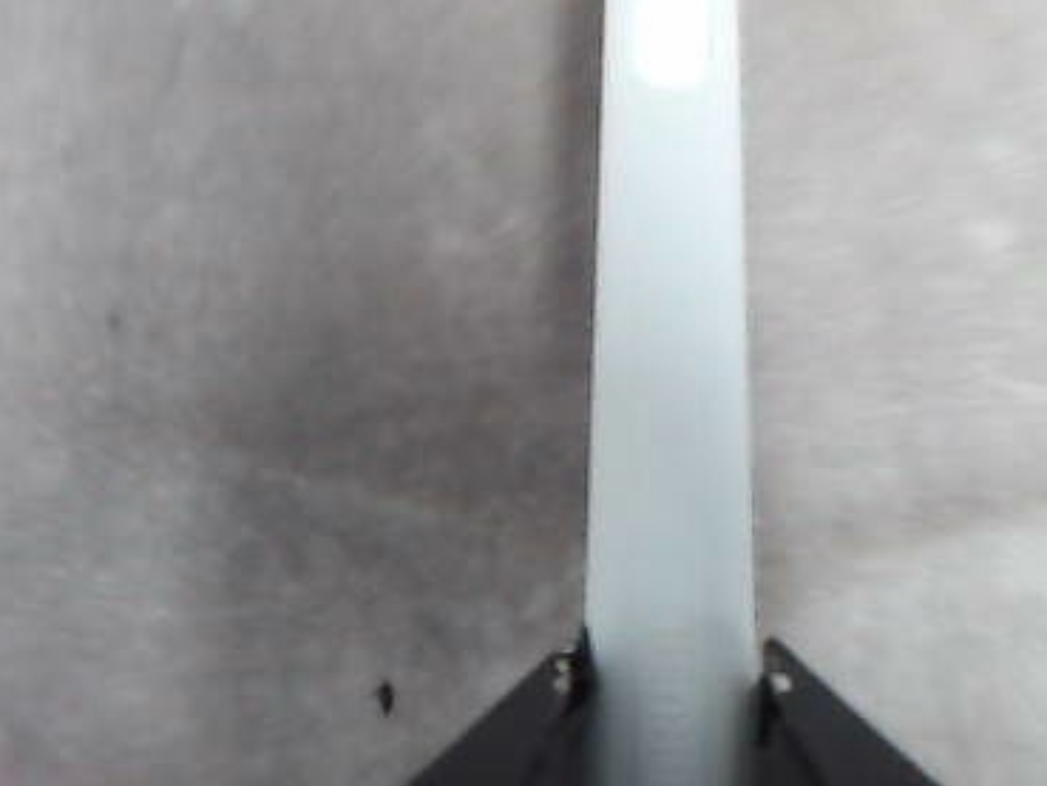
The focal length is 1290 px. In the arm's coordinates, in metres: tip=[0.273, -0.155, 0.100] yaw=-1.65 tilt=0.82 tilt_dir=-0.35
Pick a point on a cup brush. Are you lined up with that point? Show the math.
Cup brush: pixel (671, 395)
Going straight down, the gripper lands at: (671, 685)
Offset right in the image ≈ -0.006 m
Offset up in the image ≈ 0.023 m
Image right, in the arm's axes = (cos(yaw), sin(yaw)) = (cos(-1.65), sin(-1.65)) = (-0.079, -0.997)
Image up, in the arm's axes = (-sin(yaw), cos(yaw)) = (0.997, -0.079)
Move = offset right · image right + offset up · image up = -0.006 · (-0.079, -0.997) + 0.023 · (0.997, -0.079) = (0.023, 0.004) m
Target = tip + move = (0.273, -0.155) + (0.023, 0.004) = (0.296, -0.151) m
Length of the move = √(0.023² + 0.004²) = 0.023 m
Lined up (within 0.02 m)? 0.023 ≥ 0.02, so no
